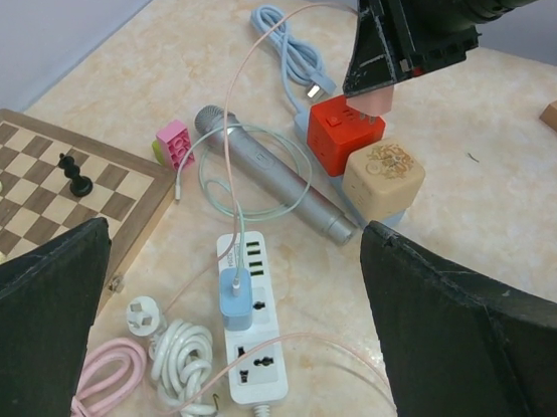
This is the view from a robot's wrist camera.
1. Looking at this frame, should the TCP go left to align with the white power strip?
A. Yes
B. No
B
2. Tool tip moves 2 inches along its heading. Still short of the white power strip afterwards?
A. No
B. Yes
A
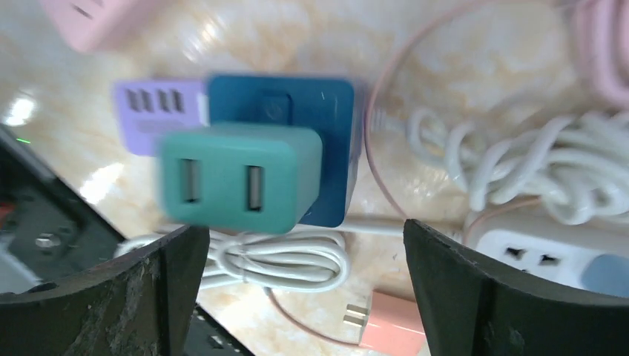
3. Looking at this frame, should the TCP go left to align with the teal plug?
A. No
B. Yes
B
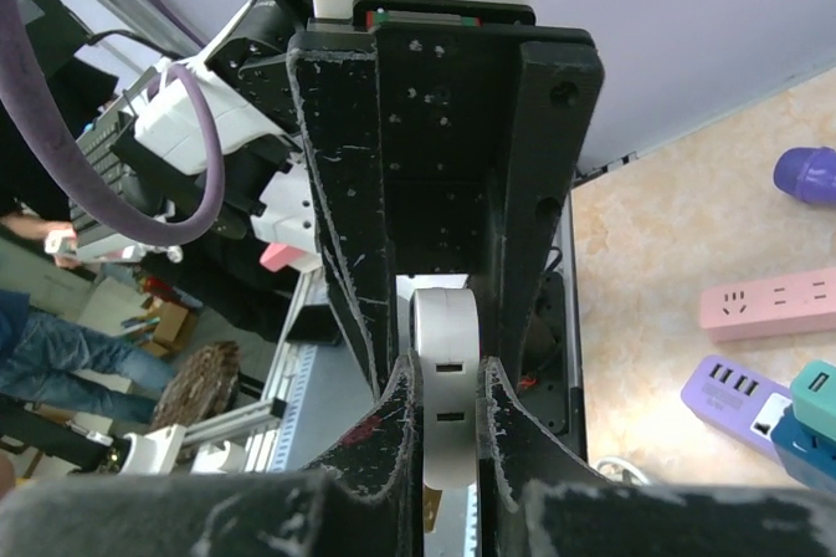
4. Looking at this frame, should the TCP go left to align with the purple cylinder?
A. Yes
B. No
B
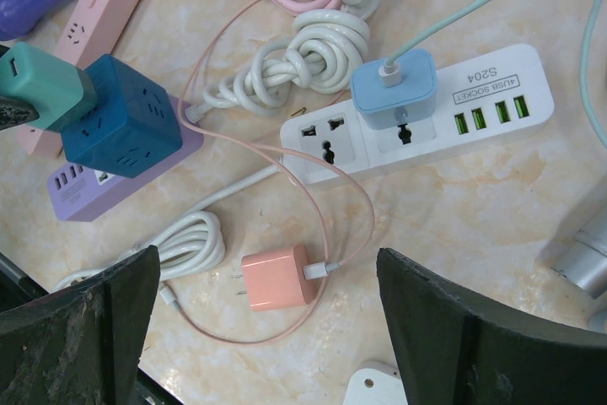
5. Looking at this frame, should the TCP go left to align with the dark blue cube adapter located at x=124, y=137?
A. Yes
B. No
A
